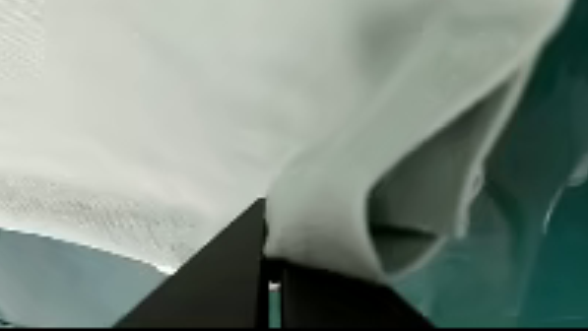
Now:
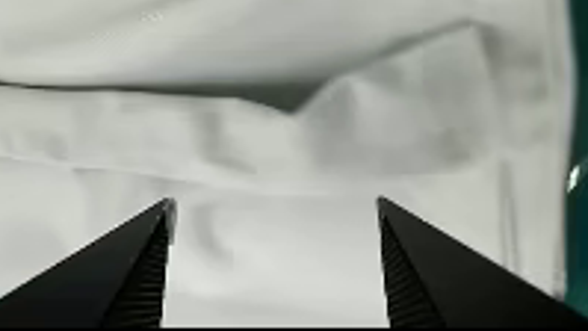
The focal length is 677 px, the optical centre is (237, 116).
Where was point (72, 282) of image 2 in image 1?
on the gripper
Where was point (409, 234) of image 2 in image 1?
on the gripper
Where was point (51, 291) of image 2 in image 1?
on the gripper
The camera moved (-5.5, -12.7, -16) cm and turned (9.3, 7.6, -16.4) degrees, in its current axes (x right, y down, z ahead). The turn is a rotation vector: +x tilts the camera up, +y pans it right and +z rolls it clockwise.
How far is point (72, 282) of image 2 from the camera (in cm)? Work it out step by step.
In image 1: it moves with the camera, so can't triangulate
Estimated depth ~ 11.8 cm
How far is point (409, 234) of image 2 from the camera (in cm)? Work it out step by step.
In image 1: it moves with the camera, so can't triangulate
Estimated depth ~ 14.7 cm
